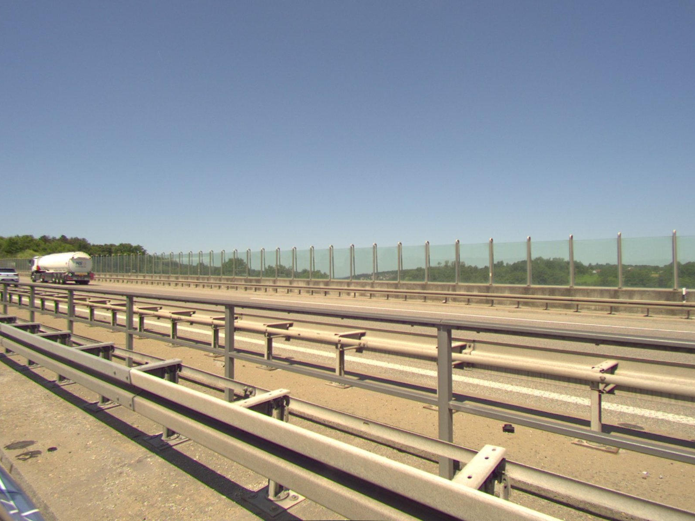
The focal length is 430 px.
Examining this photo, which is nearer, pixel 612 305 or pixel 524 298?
pixel 612 305

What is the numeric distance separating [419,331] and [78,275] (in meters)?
41.4

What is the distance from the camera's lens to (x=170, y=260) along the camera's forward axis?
46909 mm

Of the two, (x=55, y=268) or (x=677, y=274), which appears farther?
(x=55, y=268)

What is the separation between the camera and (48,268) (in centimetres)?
4766

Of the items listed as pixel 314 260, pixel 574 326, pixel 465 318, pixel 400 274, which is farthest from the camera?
pixel 314 260

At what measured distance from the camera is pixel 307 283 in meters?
32.9

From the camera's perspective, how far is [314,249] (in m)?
32.8

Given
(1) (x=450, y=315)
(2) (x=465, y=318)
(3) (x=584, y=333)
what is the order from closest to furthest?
(3) (x=584, y=333), (2) (x=465, y=318), (1) (x=450, y=315)

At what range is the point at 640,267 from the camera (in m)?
19.4

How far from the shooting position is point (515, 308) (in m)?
22.4

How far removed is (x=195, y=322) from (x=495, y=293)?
19.5m

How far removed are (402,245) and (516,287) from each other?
751cm

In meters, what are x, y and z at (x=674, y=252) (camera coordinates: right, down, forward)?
(13.89, -0.34, 18.74)

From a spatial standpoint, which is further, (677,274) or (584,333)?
(677,274)

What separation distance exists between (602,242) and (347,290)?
14688 millimetres

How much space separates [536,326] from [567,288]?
336 inches

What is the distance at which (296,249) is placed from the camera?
1343 inches

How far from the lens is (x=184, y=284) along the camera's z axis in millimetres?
42382

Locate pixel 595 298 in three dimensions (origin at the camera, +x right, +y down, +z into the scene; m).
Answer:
(11.40, 1.72, 20.22)

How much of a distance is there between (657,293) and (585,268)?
2985mm

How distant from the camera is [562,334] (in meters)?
12.0

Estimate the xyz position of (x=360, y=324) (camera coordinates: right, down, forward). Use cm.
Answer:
(40, 193, 1356)
